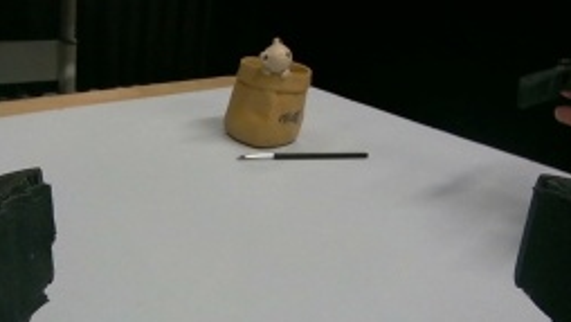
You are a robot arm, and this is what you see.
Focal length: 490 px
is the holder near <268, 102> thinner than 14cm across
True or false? true
